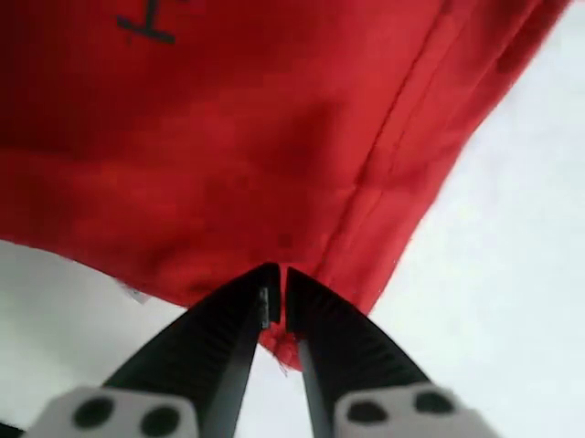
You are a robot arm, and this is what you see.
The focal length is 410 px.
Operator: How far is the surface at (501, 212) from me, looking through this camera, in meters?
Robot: 0.147m.
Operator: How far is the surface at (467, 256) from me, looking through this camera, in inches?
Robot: 6.2in.
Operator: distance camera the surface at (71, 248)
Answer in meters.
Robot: 0.152m.
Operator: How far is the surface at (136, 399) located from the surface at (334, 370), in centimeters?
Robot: 3.9cm.
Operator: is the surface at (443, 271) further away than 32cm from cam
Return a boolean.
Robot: False
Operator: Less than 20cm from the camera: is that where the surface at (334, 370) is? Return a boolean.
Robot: True
